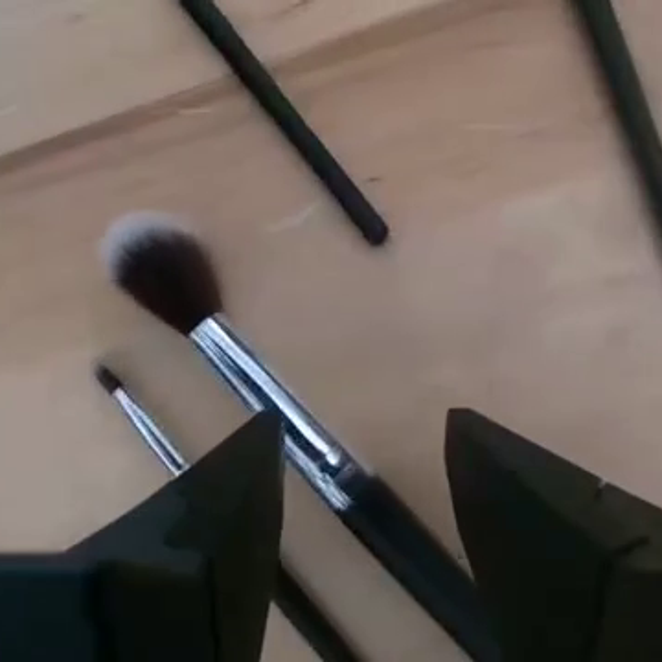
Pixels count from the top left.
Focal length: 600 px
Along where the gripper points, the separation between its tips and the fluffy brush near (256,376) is 0.6 inches.
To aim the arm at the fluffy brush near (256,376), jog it 0.9 inches left and 0.2 inches up.
